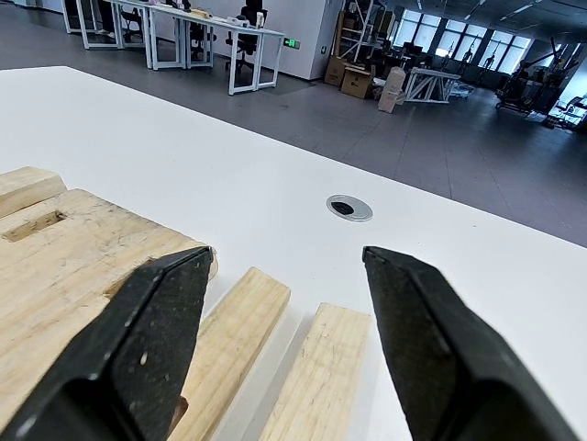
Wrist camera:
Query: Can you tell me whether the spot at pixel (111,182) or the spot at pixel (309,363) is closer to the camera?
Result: spot at pixel (309,363)
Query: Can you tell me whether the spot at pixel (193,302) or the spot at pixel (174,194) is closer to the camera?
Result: spot at pixel (193,302)
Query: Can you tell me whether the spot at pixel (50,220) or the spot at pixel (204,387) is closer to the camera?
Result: spot at pixel (204,387)
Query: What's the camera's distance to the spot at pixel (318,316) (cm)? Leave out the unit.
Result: 18.5
